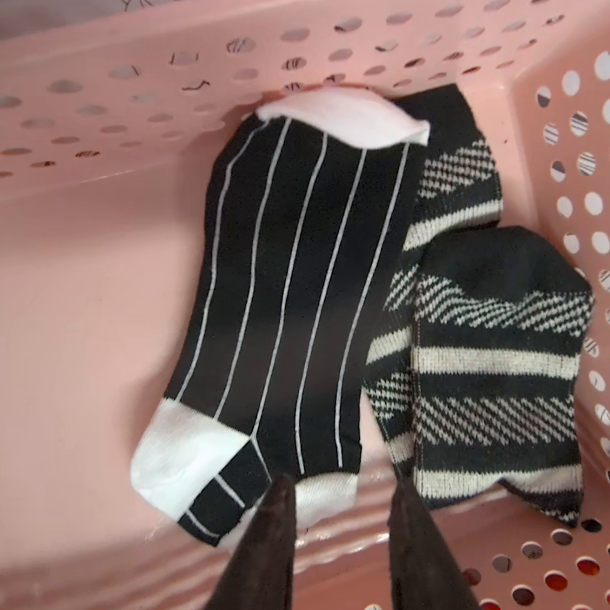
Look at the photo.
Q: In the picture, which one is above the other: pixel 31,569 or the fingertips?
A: The fingertips.
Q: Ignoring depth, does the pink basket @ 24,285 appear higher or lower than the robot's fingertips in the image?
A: Higher.
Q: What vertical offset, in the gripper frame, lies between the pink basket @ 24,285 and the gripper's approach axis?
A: Up 7 millimeters.
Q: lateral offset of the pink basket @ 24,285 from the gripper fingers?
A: Left 125 millimeters.
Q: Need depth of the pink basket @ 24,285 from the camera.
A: Approximately 164 millimeters.
